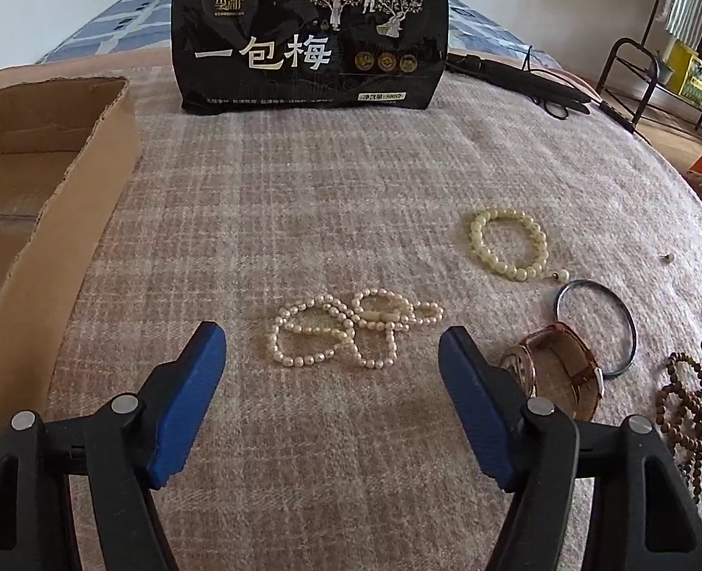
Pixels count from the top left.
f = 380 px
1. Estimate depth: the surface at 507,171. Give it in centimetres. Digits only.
27.9
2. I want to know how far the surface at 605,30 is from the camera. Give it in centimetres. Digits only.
136.2
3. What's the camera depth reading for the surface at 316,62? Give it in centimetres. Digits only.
26.4
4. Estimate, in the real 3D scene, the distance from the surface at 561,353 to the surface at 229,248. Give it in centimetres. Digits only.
19.0
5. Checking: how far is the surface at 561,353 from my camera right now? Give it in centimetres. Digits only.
18.0
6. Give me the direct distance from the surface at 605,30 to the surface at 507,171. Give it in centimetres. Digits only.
212.3
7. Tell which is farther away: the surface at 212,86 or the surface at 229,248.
surface at 212,86
